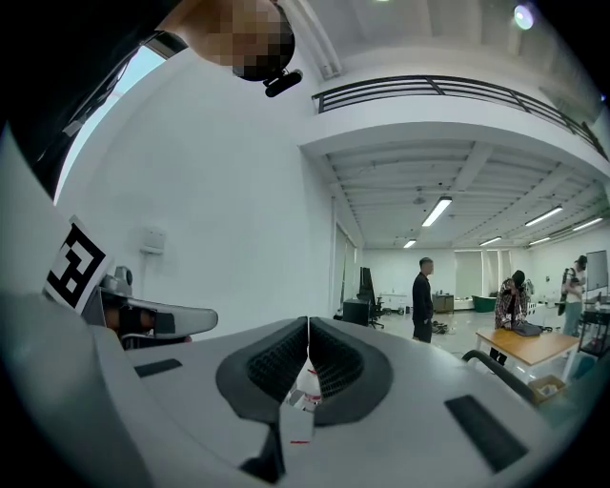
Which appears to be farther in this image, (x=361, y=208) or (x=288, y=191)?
(x=361, y=208)

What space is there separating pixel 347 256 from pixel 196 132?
4.166 m

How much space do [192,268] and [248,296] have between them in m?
0.348

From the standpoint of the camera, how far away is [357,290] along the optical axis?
514.6 centimetres

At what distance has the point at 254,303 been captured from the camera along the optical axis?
30.79 inches

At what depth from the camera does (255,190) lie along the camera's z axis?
794 mm

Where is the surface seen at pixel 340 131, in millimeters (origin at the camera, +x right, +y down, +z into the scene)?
(287, -1044, 1067)

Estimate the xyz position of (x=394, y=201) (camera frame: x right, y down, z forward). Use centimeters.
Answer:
(165.6, -89.0, 248.4)

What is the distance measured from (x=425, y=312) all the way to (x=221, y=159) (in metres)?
2.678

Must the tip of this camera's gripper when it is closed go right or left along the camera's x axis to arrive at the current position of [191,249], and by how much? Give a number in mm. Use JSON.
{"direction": "left", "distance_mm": 462}

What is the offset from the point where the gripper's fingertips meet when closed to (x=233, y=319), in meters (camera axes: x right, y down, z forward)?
(-0.376, 0.319, 0.537)

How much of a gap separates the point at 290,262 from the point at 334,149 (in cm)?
116.9

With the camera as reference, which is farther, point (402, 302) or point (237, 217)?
point (402, 302)

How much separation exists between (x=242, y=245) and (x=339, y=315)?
288.0 centimetres

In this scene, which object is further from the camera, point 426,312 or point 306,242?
point 426,312

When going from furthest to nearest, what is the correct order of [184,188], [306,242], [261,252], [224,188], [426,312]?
[426,312]
[306,242]
[261,252]
[224,188]
[184,188]

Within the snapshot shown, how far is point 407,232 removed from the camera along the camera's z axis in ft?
12.982

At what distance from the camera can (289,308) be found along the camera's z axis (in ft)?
3.618

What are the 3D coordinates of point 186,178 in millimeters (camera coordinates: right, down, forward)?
(-491, -276, 441)

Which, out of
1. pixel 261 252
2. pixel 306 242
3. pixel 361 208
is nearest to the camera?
pixel 261 252

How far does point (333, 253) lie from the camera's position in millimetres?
2106

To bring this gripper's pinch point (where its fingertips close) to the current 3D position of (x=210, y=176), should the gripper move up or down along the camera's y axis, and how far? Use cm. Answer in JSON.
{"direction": "up", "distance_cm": 37.2}

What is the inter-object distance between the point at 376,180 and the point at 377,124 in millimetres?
1170

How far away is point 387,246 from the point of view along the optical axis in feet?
16.705

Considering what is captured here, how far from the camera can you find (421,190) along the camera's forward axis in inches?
76.60

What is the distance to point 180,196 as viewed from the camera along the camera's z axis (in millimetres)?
431

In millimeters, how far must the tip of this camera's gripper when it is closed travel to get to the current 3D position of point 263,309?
854
